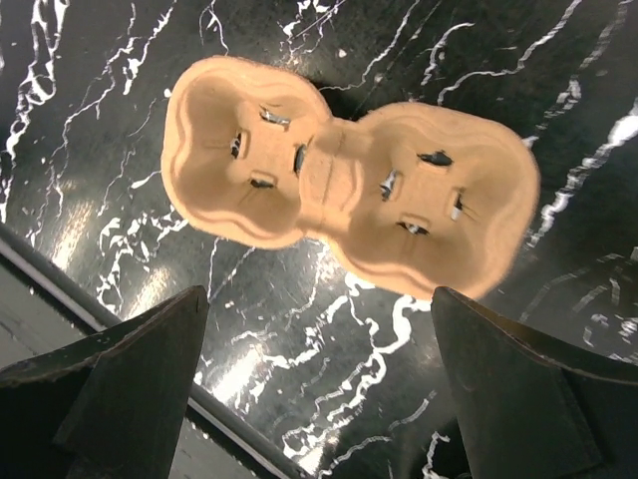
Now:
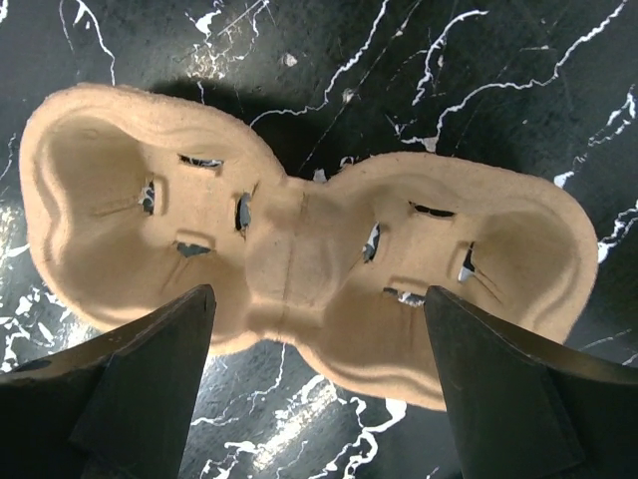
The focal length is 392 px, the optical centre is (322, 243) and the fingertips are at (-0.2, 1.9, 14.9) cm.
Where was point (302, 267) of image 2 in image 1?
[337, 180]
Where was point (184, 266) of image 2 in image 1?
[255, 193]
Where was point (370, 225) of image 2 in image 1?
[388, 169]
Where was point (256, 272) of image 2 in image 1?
[306, 183]
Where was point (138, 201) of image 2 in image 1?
[229, 144]
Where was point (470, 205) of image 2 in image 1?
[450, 139]
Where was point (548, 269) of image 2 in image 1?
[507, 191]
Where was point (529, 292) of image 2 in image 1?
[494, 209]
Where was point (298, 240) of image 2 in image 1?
[336, 160]
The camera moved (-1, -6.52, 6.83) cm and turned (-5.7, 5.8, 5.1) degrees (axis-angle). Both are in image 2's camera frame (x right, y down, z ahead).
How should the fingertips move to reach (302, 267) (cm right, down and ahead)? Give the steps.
In image 1: (337, 180)
Lens distortion: small
Corrected for the turn = (337, 180) rotated by (5.7, -5.8, -5.1) degrees = (290, 140)
Disparity in y = 140 − 267 = -127 px
Pixels from centre = 140 − 243 = -103 px
Depth = (focal length × move down − pixels from centre × move ahead) ÷ disparity = (392 × (-6.52) − (-103) × 6.83) ÷ (-127) = (-2555.84 − (-703.49)) ÷ (-127) = -1852.35 ÷ (-127) = 14.6 cm
Right of the camera = (x − centre x) × depth ÷ focal length = (302 − 322) × 14.6 ÷ 392 = -0.7 cm
Down from the camera = (y − centre y) × depth ÷ focal length = (267 − 243) × 14.6 ÷ 392 = 0.9 cm
From the fingertips = (right, down, depth) − fingertips = (-0.7, 0.9, 14.6) − (-0.2, 1.9, 14.9) = (-0.5, -1.0, -0.3) cm
Is that point where the fingertips would close? maybe
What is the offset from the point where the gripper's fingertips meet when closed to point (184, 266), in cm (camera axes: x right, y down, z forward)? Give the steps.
In image 1: (255, 193)
Lens distortion: small
Corrected for the turn = (255, 193) rotated by (5.7, -5.8, -5.1) degrees = (206, 159)
Disparity in y = 159 − 266 = -107 px
Pixels from centre = 159 − 243 = -84 px
Depth = (focal length × move down − pixels from centre × move ahead) ÷ disparity = (392 × (-6.52) − (-84) × 6.83) ÷ (-107) = (-2555.84 − (-573.72)) ÷ (-107) = -1982.12 ÷ (-107) = 18.5 cm
Right of the camera = (x − centre x) × depth ÷ focal length = (184 − 322) × 18.5 ÷ 392 = -6.5 cm
Down from the camera = (y − centre y) × depth ÷ focal length = (266 − 243) × 18.5 ÷ 392 = 1.1 cm
From the fingertips = (right, down, depth) − fingertips = (-6.5, 1.1, 18.5) − (-0.2, 1.9, 14.9) = (-6.3, -0.8, 3.6) cm
Is that point where the fingertips would close? no
